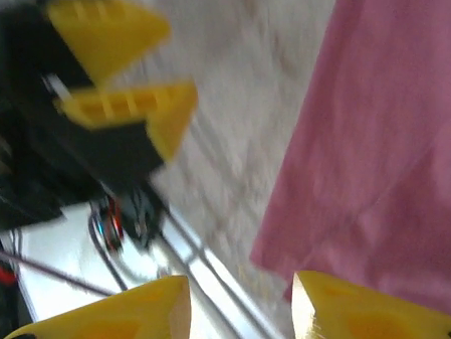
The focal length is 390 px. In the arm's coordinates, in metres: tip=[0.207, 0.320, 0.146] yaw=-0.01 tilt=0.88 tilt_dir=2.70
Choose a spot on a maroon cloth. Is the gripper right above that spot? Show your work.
Maroon cloth: pixel (415, 191)
Going straight down, the gripper lands at: (448, 192)
Gap right in the image: about -0.016 m
Gap up in the image: about -0.002 m
Image right, in the arm's axes = (cos(yaw), sin(yaw)) = (cos(-0.01), sin(-0.01)) = (1.000, -0.010)
Image up, in the arm's axes = (-sin(yaw), cos(yaw)) = (0.010, 1.000)
Move = gap right * image right + gap up * image up = -0.016 * (1.000, -0.010) + (-0.002) * (0.010, 1.000) = (-0.016, -0.002) m
Target = tip + move = (0.207, 0.320) + (-0.016, -0.002) = (0.191, 0.318) m
Length of the move = sqrt((-0.016)^2 + (-0.002)^2) = 0.016 m
Lined up (within 0.02 m)? 0.016 < 0.02, so yes
